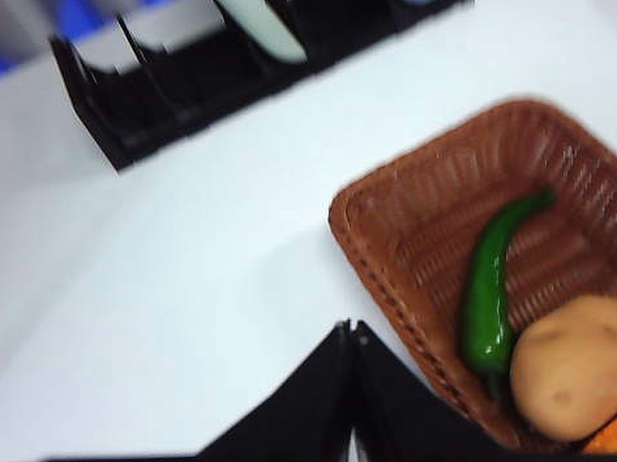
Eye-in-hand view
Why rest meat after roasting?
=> Resting lets the juices settle back into the meat, so less is lost when it's cut.
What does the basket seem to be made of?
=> Woven brown plastic or wicker
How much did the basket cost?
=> The photo doesn't show what the basket cost.
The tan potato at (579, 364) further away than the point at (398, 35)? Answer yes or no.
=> no
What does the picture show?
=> A dark gripper points over a white surface towards a brown basket holding a green pepper, a tan potato-like item and a bit of something orange, with a black rack behind.
